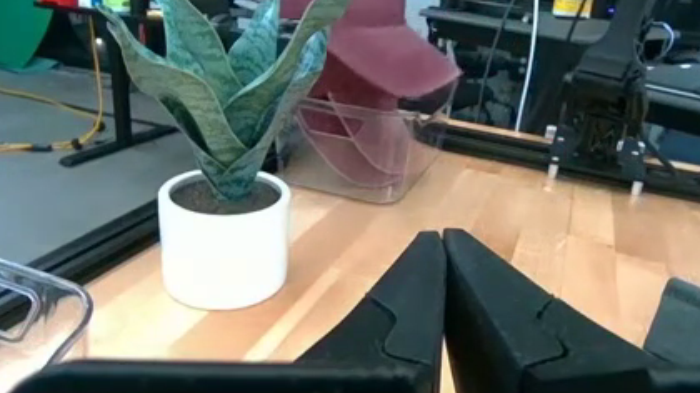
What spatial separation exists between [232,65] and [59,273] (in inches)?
7.92

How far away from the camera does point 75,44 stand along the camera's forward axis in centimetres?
402.4

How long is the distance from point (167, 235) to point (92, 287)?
0.075m

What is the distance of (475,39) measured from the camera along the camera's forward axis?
3.832ft

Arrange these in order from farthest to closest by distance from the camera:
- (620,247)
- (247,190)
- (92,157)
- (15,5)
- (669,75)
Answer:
(15,5) > (92,157) > (669,75) > (620,247) > (247,190)

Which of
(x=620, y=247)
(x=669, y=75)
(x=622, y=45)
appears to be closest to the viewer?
(x=620, y=247)

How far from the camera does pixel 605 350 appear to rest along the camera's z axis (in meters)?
0.059

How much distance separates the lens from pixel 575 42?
101.8cm

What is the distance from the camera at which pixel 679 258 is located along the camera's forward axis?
518 mm

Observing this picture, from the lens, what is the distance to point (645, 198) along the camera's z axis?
0.648 meters

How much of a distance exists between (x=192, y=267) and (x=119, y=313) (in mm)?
59

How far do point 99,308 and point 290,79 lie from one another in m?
0.214

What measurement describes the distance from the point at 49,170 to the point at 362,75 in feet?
8.527

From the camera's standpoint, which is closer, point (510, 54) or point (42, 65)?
point (510, 54)

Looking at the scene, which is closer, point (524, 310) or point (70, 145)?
point (524, 310)

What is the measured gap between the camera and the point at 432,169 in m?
0.692

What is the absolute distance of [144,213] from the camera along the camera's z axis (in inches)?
19.32

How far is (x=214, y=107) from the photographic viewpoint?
33.5 centimetres

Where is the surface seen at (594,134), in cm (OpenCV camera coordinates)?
(32.1, -8.2, 68.5)

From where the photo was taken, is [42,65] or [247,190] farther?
[42,65]

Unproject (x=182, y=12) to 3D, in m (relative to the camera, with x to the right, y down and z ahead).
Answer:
(-0.106, -0.118, 0.344)

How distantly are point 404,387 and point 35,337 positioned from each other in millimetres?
399

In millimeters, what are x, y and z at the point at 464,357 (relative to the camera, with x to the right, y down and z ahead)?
(18, 25, 85)
